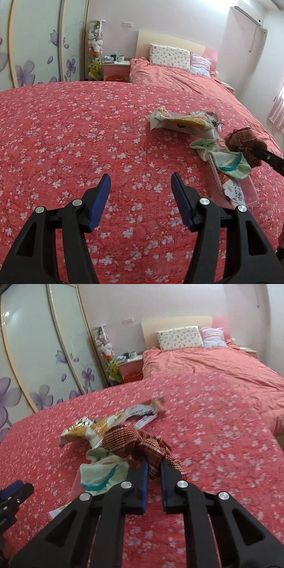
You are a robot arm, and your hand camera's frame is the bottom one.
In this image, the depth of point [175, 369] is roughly 112.6 cm.
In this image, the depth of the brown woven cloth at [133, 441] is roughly 12.8 cm.
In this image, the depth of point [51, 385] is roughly 113.6 cm.
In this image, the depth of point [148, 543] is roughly 10.4 cm.
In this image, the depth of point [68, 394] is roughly 143.6 cm.
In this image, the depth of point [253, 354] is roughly 146.8 cm.
